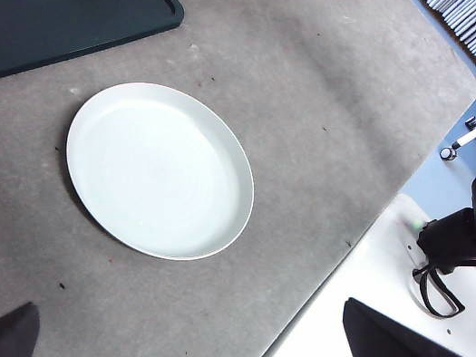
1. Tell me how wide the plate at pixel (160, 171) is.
0.188 meters.
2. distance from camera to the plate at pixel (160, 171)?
0.398 meters.
